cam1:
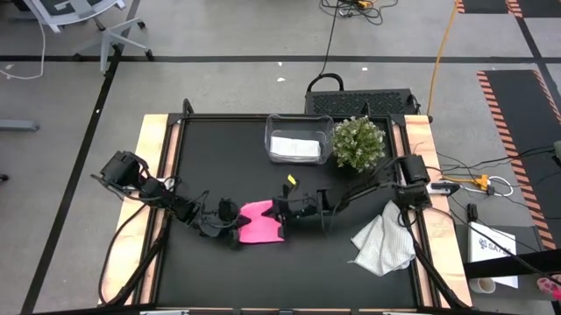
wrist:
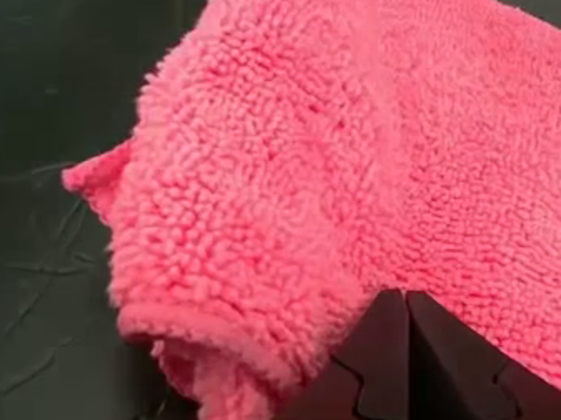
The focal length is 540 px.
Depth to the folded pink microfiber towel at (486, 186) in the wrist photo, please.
I'd say 12.0 centimetres.
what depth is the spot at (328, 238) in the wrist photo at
Its depth is about 10.3 centimetres.
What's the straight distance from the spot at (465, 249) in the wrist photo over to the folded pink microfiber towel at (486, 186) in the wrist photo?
Approximately 1.8 centimetres.
